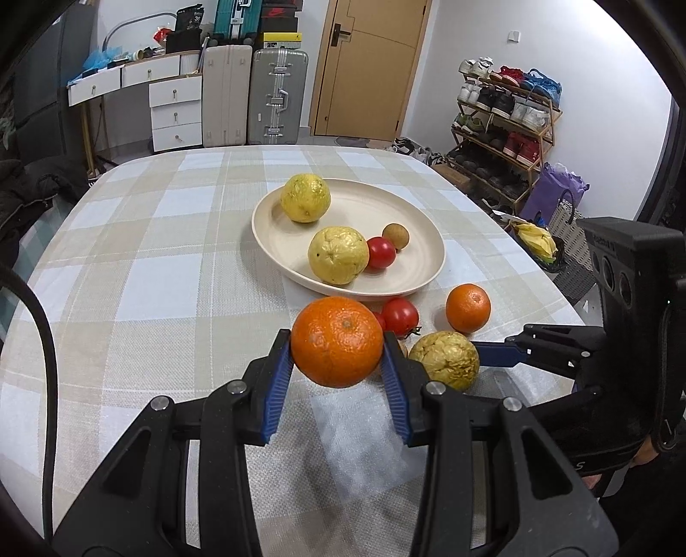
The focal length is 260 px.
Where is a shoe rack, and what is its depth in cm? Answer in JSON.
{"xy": [518, 126], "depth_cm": 117.1}
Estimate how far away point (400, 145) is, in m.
2.381
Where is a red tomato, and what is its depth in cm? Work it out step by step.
Pixel: (382, 252)
Edge pixels: (380, 236), (383, 268)
Apparent size = √((383 - 380)² + (268 - 236)²) = 32 px
True size ≈ 3.3 cm
Distance from the camera = focal length × true size / apparent size = 260 × 3.3 / 32 = 26.8 cm
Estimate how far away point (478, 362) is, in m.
0.152
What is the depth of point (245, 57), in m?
1.219
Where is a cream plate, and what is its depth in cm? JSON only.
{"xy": [365, 208], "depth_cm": 36.6}
